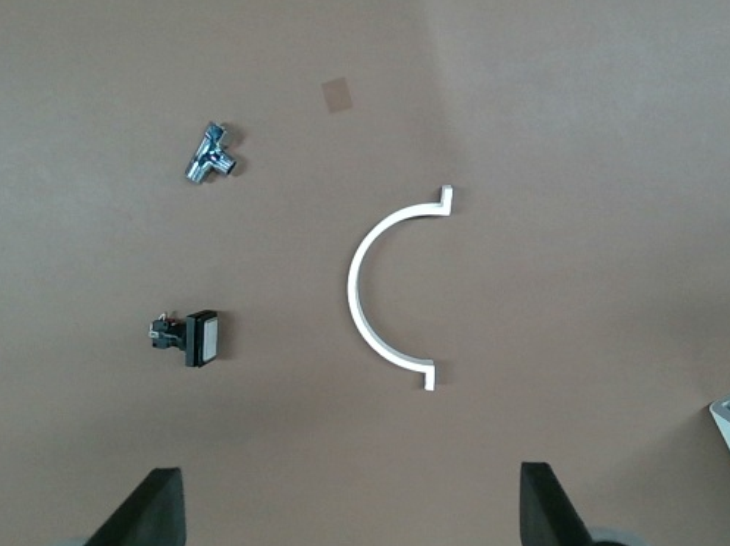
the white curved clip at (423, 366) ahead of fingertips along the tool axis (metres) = 0.381
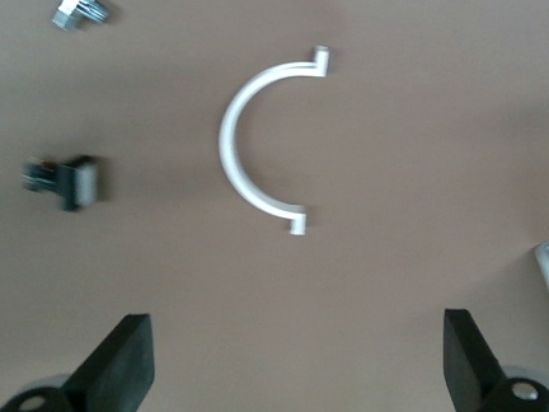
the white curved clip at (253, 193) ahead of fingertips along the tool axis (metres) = 0.345
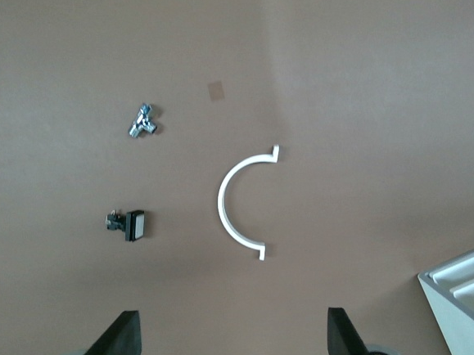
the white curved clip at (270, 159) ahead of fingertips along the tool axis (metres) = 0.374
